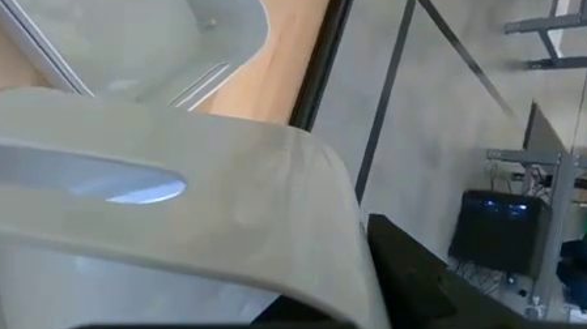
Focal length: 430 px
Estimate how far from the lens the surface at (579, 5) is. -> 2.67 m
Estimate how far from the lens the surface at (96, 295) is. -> 0.14 m
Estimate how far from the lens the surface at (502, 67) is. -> 2.67 m
